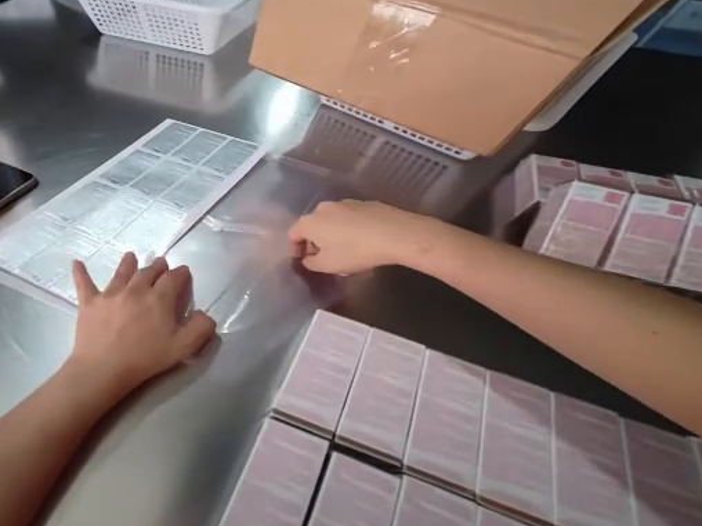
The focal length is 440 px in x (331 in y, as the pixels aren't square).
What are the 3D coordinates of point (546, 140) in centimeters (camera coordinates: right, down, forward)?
(43.4, -38.0, 112.5)

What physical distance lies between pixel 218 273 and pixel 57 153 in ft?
1.86

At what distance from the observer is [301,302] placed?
16.57 inches

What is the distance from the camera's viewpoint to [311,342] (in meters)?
0.34

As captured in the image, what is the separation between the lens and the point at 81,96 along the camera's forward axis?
721 mm

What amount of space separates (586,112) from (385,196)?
2.561ft

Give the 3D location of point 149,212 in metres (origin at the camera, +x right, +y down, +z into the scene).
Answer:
(-0.206, -0.067, 0.418)

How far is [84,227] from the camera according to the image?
39.0 centimetres

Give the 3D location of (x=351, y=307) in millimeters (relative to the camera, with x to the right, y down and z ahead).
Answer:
(-3, 66, 538)

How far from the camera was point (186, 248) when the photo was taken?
1.335 feet

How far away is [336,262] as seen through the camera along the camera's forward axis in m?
0.35

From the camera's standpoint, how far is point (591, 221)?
479 mm

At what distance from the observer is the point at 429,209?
2.100 feet

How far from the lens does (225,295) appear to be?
39.5 centimetres
